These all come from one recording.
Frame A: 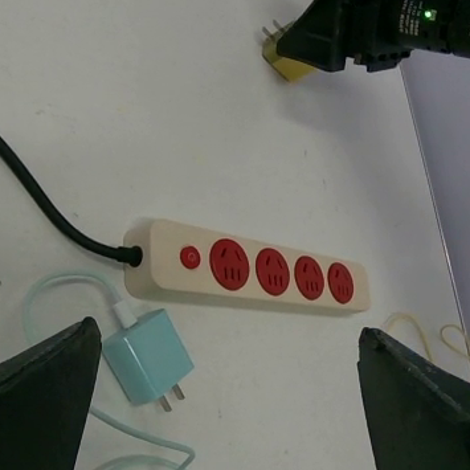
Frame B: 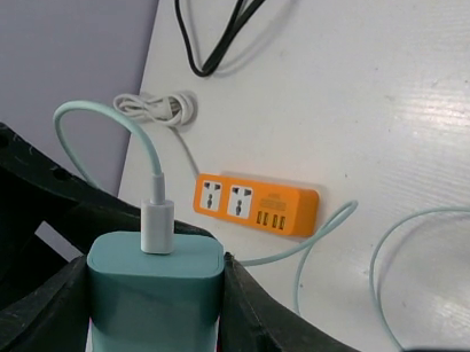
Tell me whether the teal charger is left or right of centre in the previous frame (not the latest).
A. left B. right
A

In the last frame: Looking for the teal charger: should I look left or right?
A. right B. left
B

